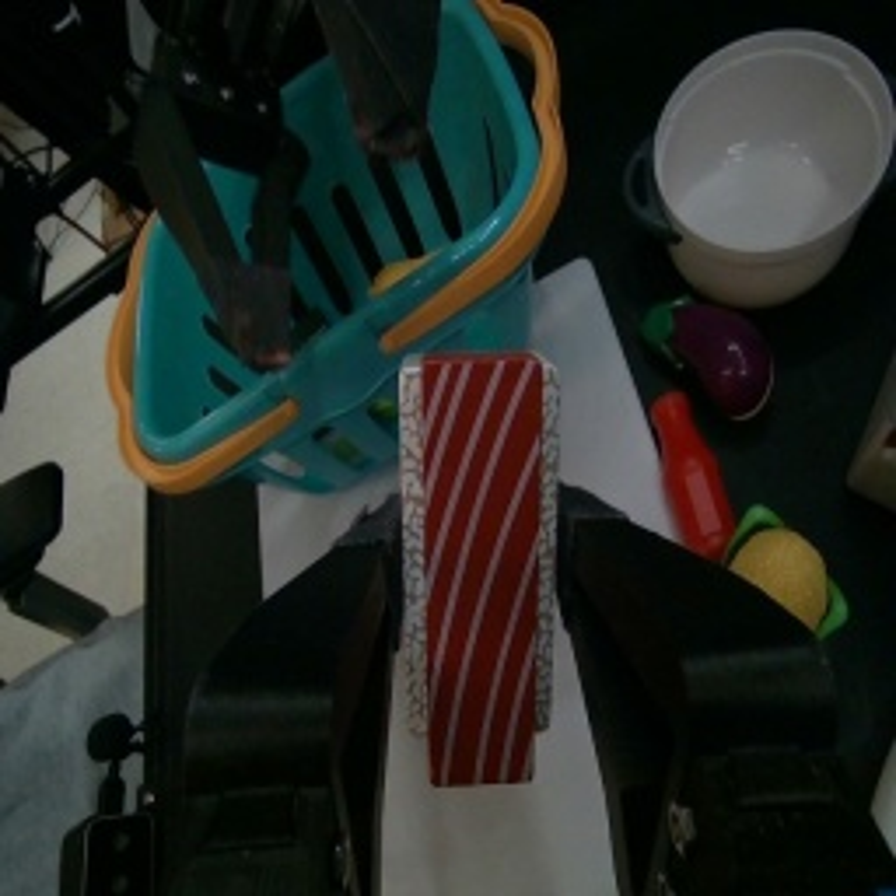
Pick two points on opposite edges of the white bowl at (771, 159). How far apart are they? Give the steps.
Real size ≈ 11.7 cm
Edge pixels: (662, 111), (862, 211)
Size in the image = √((862 - 662)² + (211 - 111)²) = 224 px
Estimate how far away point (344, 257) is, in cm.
41.9
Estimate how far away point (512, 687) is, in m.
0.12
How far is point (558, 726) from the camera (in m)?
0.30
